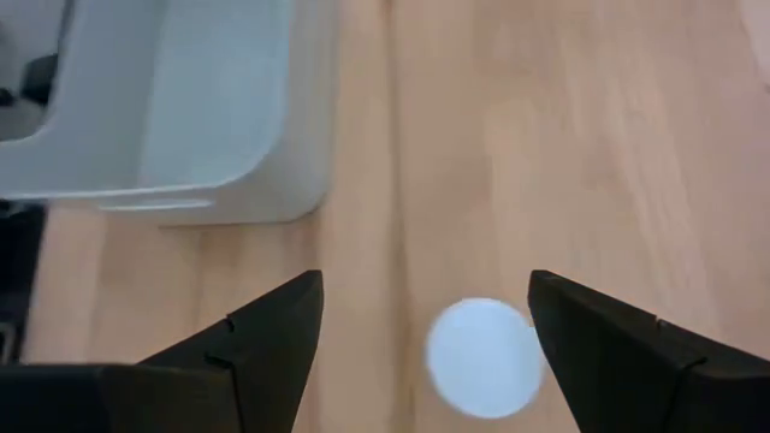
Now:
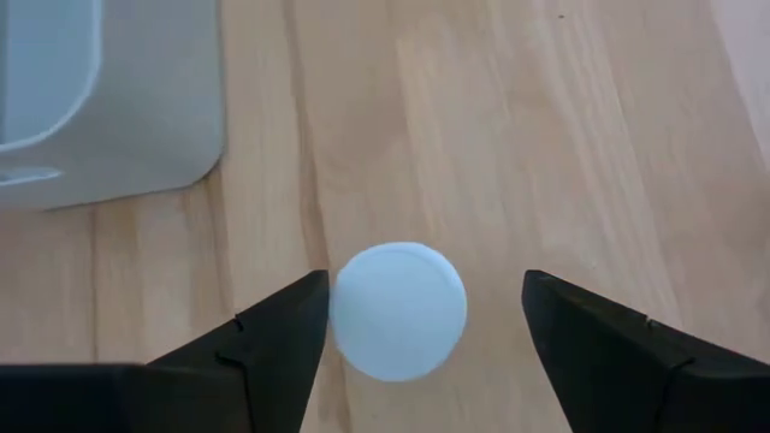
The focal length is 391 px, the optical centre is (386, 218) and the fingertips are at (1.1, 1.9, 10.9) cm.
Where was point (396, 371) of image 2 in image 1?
[484, 405]
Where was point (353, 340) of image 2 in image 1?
[449, 382]
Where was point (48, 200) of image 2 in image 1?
[179, 220]
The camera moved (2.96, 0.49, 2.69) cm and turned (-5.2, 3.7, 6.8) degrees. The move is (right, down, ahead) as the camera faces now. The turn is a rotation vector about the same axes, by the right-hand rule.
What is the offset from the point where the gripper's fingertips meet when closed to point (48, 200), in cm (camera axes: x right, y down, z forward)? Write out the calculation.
Same point in image 1: (179, 220)
Lens distortion: small
With the camera's turn undone = (179, 220) rotated by (5.2, -3.7, -6.8) degrees = (145, 211)
Shift in x = 145 - 48 = 97 px
Pixels from centre = 145 - 386 = -241 px
Depth = (focal length × move right - pixels from centre × move ahead) / shift = (391 × 2.96 - (-241) × 2.69) / 97 = (1157.36 - (-648.29)) / 97 = 1805.65 / 97 = 18.6 cm
Right of the camera ≈ -16.3 cm
Down from the camera ≈ -0.9 cm
Offset = (right, down, depth) - fingertips = (-16.3, -0.9, 18.6) - (1.1, 1.9, 10.9) = (-17.4, -2.8, 7.7) cm
Would the fingertips close on that exact spot? no
